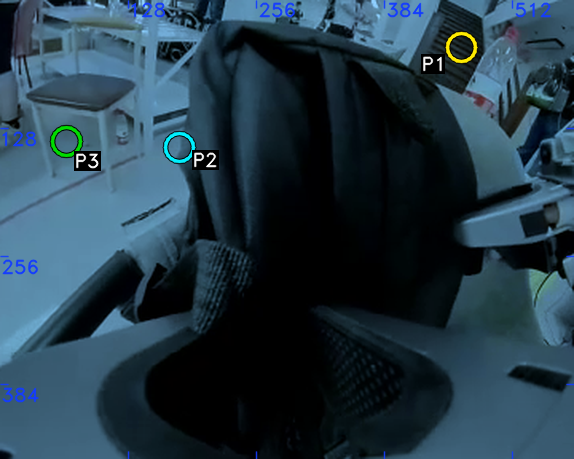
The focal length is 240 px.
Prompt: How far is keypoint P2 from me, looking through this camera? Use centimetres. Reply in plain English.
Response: 137.8 cm.

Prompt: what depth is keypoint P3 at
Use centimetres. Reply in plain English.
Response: Looks like 104.3 cm.

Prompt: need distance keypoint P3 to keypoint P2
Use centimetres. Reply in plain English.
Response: They're about 71.3 cm apart.

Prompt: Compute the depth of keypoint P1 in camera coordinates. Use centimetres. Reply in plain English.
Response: Roughly 312.1 cm.

